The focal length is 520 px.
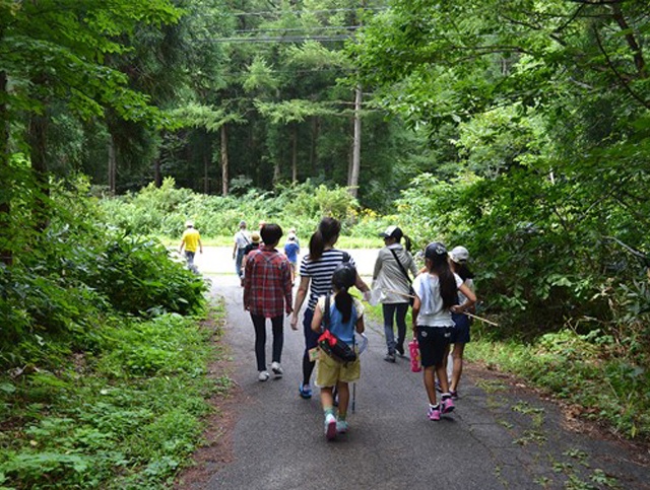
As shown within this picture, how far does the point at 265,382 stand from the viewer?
628 cm

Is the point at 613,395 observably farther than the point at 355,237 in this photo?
No

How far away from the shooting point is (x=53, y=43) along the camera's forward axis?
466cm

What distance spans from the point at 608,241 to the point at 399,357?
3311 mm

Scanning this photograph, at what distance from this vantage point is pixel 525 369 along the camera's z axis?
270 inches

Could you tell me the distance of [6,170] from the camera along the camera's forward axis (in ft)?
16.2

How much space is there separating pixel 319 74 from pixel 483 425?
36757 mm

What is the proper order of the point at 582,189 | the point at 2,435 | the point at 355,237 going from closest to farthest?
1. the point at 2,435
2. the point at 582,189
3. the point at 355,237

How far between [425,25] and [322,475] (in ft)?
19.7

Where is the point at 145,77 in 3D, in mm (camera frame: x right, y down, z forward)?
(-3684, -3444, 10766)

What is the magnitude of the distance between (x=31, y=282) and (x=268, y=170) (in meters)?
39.7

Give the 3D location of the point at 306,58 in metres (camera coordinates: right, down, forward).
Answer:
(-1.26, -12.51, 35.06)

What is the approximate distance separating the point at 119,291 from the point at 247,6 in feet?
121

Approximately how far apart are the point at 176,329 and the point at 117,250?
8.47 feet

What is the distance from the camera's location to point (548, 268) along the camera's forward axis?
25.2ft

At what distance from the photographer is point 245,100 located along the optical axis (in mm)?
38938

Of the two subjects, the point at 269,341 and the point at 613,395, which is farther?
the point at 269,341

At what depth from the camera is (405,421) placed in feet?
16.5

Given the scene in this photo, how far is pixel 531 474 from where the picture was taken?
3.94 meters

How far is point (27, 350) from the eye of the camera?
5613 mm

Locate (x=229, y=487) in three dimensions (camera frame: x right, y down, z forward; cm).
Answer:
(-68, 172, 371)

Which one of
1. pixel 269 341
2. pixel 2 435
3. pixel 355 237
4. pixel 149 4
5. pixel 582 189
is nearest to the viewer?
pixel 2 435

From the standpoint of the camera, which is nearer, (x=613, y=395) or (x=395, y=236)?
(x=613, y=395)
